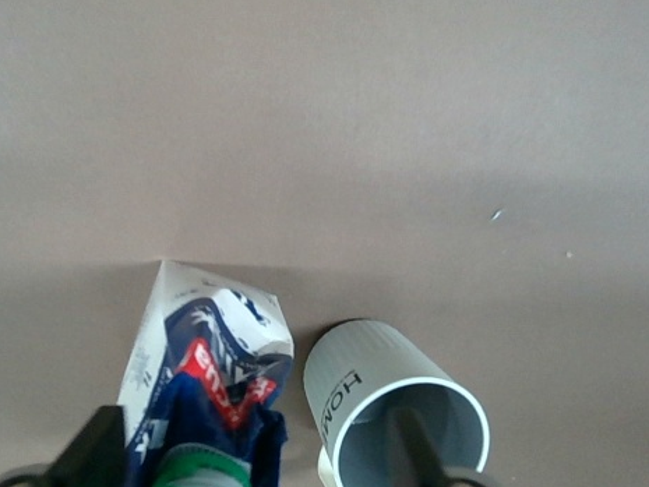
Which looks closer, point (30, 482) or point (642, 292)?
point (30, 482)

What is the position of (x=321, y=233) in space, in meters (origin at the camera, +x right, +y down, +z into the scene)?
(-0.002, -0.006, 0.338)

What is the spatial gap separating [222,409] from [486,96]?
0.876ft

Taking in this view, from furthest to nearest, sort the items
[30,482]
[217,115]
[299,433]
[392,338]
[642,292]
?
1. [642,292]
2. [299,433]
3. [392,338]
4. [217,115]
5. [30,482]

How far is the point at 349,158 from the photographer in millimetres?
333

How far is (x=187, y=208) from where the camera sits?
31.7 centimetres

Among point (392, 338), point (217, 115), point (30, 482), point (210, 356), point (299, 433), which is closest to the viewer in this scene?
point (30, 482)

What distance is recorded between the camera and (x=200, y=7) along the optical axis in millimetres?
298

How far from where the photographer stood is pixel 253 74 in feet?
1.020

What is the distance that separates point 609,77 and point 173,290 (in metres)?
0.306

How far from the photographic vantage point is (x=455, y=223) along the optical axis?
35.6 cm

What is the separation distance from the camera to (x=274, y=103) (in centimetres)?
31.7

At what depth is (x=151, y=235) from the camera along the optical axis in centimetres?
31.5

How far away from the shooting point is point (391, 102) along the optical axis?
33.2 cm

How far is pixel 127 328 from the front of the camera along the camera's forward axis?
0.322 m

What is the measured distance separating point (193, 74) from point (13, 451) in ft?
0.837

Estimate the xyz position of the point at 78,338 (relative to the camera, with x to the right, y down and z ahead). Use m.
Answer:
(-0.149, 0.057, 0.317)

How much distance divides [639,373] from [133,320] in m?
0.362

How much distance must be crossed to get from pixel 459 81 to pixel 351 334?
0.170 meters

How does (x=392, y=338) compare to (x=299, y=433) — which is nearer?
(x=392, y=338)

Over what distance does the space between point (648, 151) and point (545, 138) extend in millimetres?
78

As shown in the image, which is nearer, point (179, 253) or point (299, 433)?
point (179, 253)

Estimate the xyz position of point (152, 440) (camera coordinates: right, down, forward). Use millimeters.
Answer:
(-48, 55, 147)
